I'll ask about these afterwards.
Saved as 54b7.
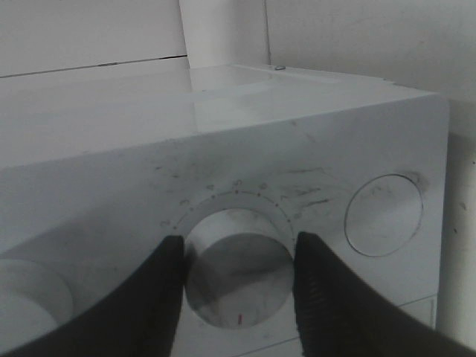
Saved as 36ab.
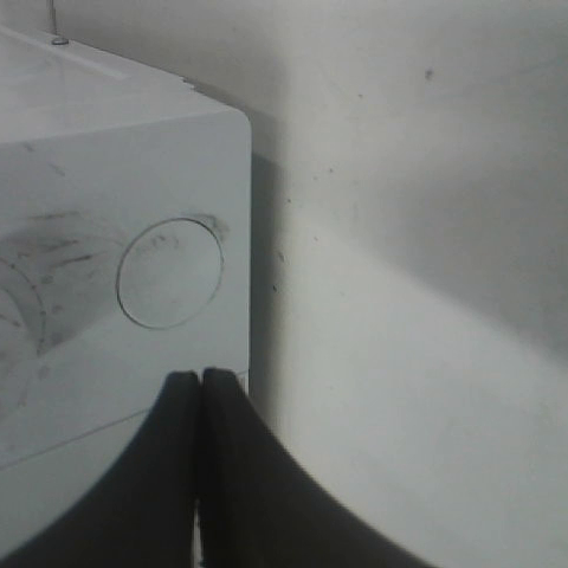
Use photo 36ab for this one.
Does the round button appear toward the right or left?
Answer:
left
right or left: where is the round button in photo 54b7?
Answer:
right
